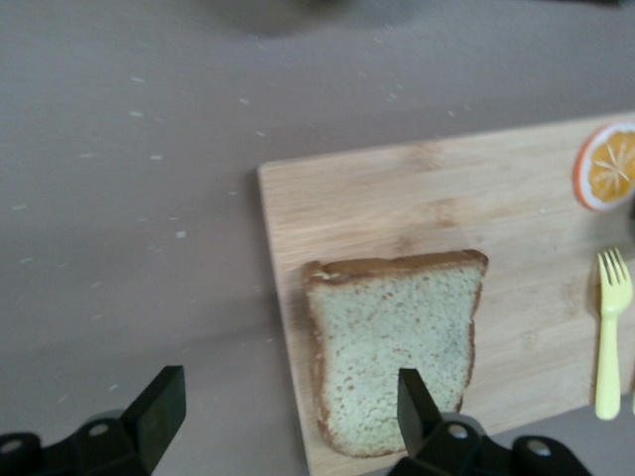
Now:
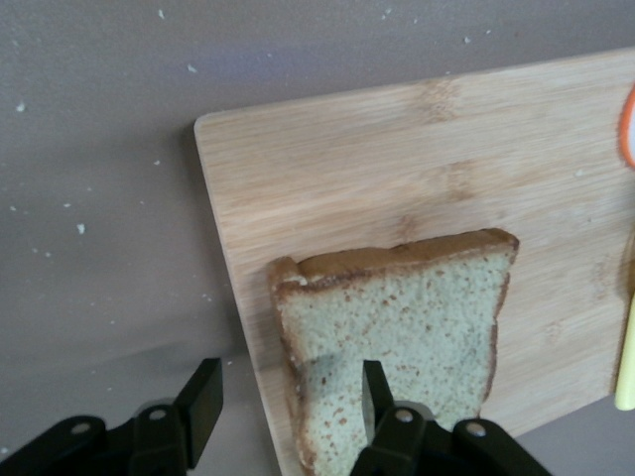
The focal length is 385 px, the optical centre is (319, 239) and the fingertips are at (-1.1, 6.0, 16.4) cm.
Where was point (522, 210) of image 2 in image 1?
[496, 237]
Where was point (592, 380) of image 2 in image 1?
[572, 388]
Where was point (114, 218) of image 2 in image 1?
[200, 229]
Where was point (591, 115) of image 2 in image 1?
[549, 168]
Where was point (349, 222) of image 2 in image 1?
[361, 239]
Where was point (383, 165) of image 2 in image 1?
[386, 199]
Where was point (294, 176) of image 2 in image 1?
[323, 205]
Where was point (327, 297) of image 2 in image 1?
[342, 290]
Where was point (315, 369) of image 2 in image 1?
[332, 343]
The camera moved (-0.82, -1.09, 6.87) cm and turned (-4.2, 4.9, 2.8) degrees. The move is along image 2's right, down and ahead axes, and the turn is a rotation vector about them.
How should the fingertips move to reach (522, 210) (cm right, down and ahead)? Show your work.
In image 1: (496, 237)
Lens distortion: small
Corrected for the turn = (496, 237) rotated by (4.2, -4.9, -2.8) degrees = (457, 202)
Disparity in x = 457 - 522 = -65 px
Pixels from centre = 457 - 319 = 138 px
Depth = (focal length × move right - pixels from centre × move ahead) / disparity = (385 × (-0.82) - 138 × 6.87) / (-65) = (-315.7 - 948.06) / (-65) = -1263.76 / (-65) = 19.4 cm
Right of the camera = (x - centre x) × depth / focal length = (522 - 319) × 19.4 / 385 = 10.2 cm
Down from the camera = (y - centre y) × depth / focal length = (210 - 239) × 19.4 / 385 = -1.5 cm
Offset = (right, down, depth) - fingertips = (10.2, -1.5, 19.4) - (-1.1, 6.0, 16.4) = (11.3, -7.5, 3.0) cm
Between the fingers? no
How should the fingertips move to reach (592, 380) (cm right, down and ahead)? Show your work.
In image 1: (572, 388)
Lens distortion: small
Corrected for the turn = (572, 388) rotated by (4.2, -4.9, -2.8) degrees = (528, 339)
Disparity in x = 528 - 592 = -64 px
Pixels from centre = 528 - 319 = 209 px
Depth = (focal length × move right - pixels from centre × move ahead) / disparity = (385 × (-0.82) - 209 × 6.87) / (-64) = (-315.7 - 1435.83) / (-64) = -1751.53 / (-64) = 27.4 cm
Right of the camera ≈ 19.6 cm
Down from the camera ≈ 10.2 cm
Offset = (right, down, depth) - fingertips = (19.6, 10.2, 27.4) - (-1.1, 6.0, 16.4) = (20.7, 4.2, 11.0) cm
Between the fingers? no
